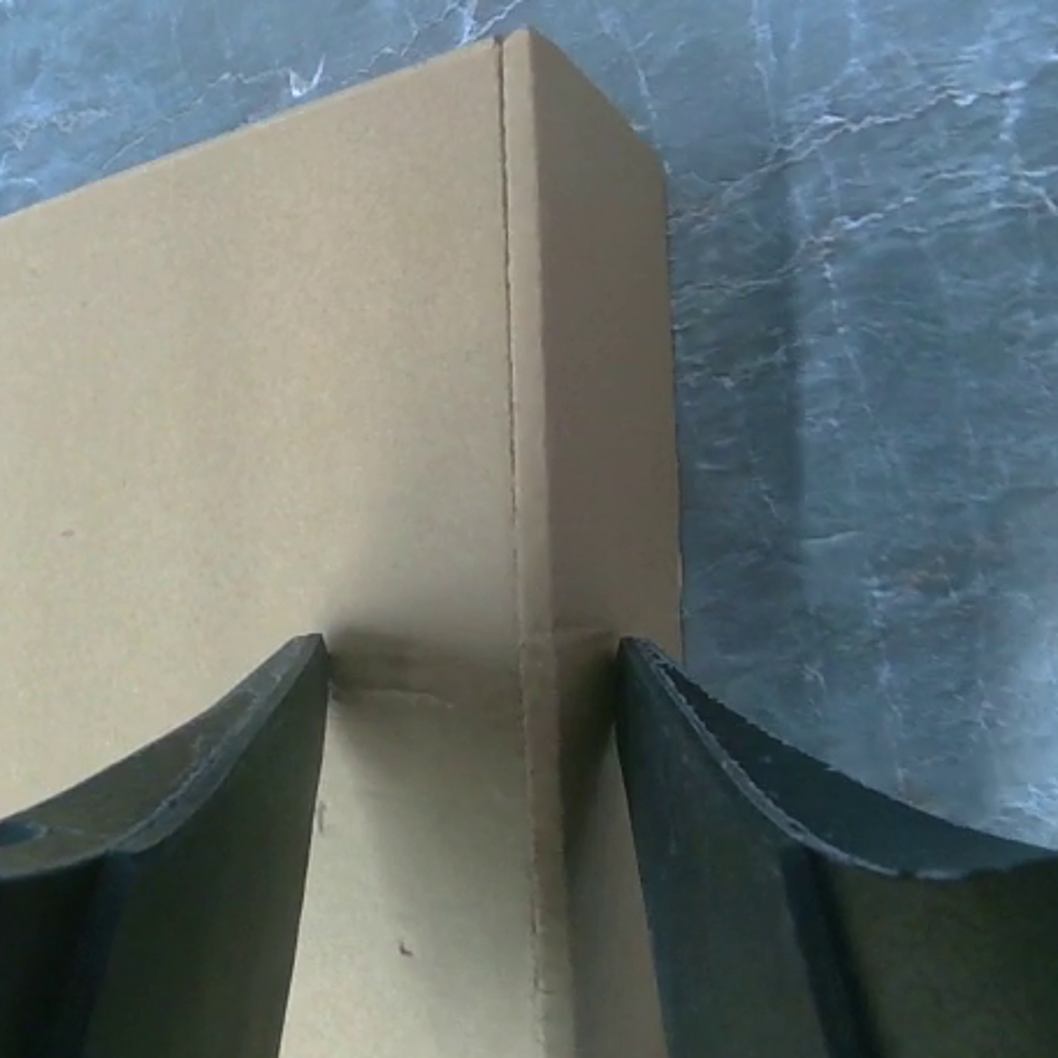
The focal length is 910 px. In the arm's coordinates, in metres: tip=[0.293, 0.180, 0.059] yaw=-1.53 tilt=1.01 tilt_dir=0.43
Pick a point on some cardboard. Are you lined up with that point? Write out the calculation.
Cardboard: at (328, 370)
Going straight down, the gripper lands at: (473, 660)
Error right in the picture ≈ -0.020 m
Error up in the picture ≈ 0.048 m
Picture right, in the arm's axes = (cos(yaw), sin(yaw)) = (cos(-1.53), sin(-1.53)) = (0.041, -0.999)
Picture up, in the arm's axes = (-sin(yaw), cos(yaw)) = (0.999, 0.041)
Move = error right × picture right + error up × picture up = -0.020 × (0.041, -0.999) + 0.048 × (0.999, 0.041) = (0.047, 0.022) m
New position = tip + move = (0.293, 0.180) + (0.047, 0.022) = (0.340, 0.202) m
Distance to move = √(0.047² + 0.022²) = 0.052 m
Lined up (within 0.02 m)? 0.052 ≥ 0.02, so no
